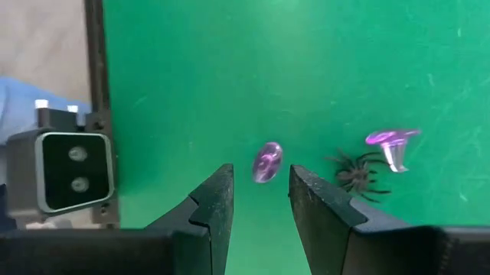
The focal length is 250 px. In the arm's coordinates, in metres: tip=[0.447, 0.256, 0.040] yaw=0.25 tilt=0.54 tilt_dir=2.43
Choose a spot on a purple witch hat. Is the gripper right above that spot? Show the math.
Purple witch hat: pixel (267, 162)
Spot straight below the gripper: (281, 174)
Gap right in the picture ~ -0.008 m
Gap up in the picture ~ 0.006 m
Picture right, in the arm's axes = (cos(yaw), sin(yaw)) = (cos(0.25), sin(0.25)) = (0.969, 0.247)
Picture up, in the arm's axes = (-sin(yaw), cos(yaw)) = (-0.247, 0.969)
Move = gap right * picture right + gap up * picture up = -0.008 * (0.969, 0.247) + 0.006 * (-0.247, 0.969) = (-0.009, 0.004) m
New position = tip + move = (0.447, 0.256) + (-0.009, 0.004) = (0.438, 0.260) m
Distance to move = sqrt((-0.009)**2 + 0.004**2) = 0.010 m
Lined up (within 0.02 m)? 0.010 < 0.02, so yes
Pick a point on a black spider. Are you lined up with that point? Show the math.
Black spider: pixel (356, 175)
Spot straight below the gripper: (281, 174)
Gap right in the picture ~ 0.038 m
Gap up in the picture ~ 0.000 m
Picture right, in the arm's axes = (cos(yaw), sin(yaw)) = (cos(0.25), sin(0.25)) = (0.969, 0.247)
Picture up, in the arm's axes = (-sin(yaw), cos(yaw)) = (-0.247, 0.969)
Move = gap right * picture right + gap up * picture up = 0.038 * (0.969, 0.247) + 0.000 * (-0.247, 0.969) = (0.037, 0.009) m
New position = tip + move = (0.447, 0.256) + (0.037, 0.009) = (0.484, 0.265) m
Distance to move = sqrt(0.037**2 + 0.009**2) = 0.038 m
Lined up (within 0.02 m)? 0.038 >= 0.02, so no
